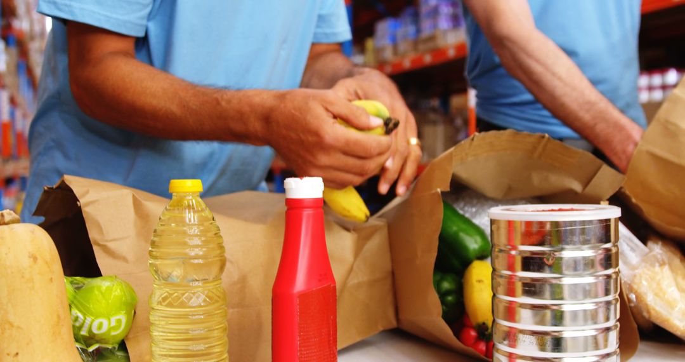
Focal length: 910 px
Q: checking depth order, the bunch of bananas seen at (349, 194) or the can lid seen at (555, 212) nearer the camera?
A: can lid
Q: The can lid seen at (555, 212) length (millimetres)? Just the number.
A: 134
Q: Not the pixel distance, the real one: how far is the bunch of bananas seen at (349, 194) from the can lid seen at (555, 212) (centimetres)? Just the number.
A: 28.6
